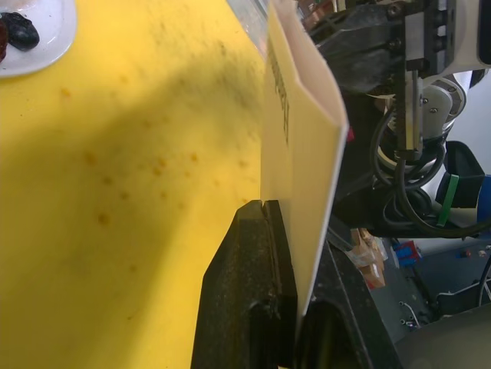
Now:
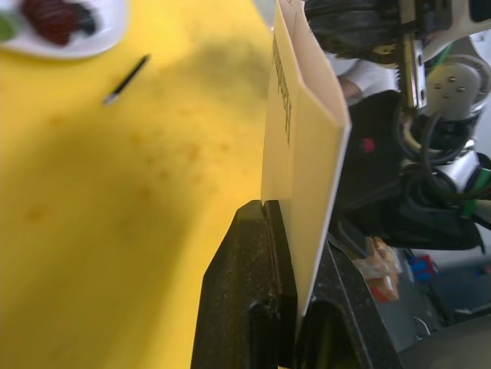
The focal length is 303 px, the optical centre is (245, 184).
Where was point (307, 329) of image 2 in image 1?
on the gripper
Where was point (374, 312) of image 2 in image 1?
on the gripper
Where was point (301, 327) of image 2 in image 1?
on the gripper
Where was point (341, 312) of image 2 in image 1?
on the gripper
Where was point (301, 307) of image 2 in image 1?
on the gripper
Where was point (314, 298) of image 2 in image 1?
on the gripper
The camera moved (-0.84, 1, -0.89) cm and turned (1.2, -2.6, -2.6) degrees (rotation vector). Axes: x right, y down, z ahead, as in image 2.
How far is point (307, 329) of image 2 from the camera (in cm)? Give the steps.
In image 1: it moves with the camera, so can't triangulate
Depth: about 5.9 cm
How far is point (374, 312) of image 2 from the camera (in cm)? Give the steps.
In image 1: it moves with the camera, so can't triangulate
Depth: about 5.8 cm
